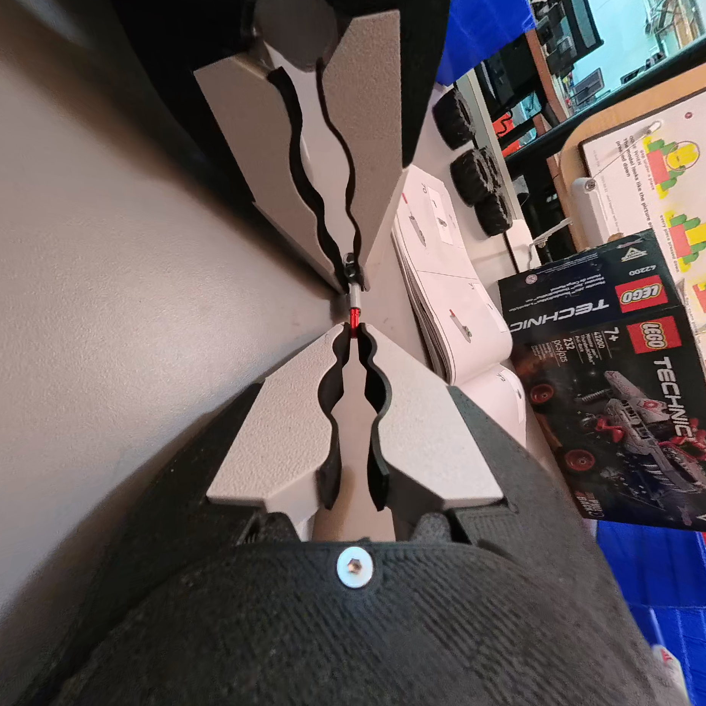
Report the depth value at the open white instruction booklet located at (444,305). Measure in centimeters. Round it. 23 cm
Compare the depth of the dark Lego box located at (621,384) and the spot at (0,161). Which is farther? The dark Lego box located at (621,384)
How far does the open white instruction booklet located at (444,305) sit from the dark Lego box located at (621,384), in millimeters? 214 mm
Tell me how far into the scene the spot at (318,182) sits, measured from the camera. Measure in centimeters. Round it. 18 cm
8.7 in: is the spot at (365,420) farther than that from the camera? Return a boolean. False
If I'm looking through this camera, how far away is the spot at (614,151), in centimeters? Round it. 35 cm
